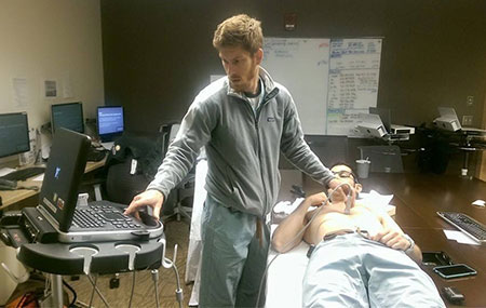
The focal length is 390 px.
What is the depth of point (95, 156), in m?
3.380
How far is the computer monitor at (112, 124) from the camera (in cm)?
401.2
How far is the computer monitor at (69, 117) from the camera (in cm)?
344.1
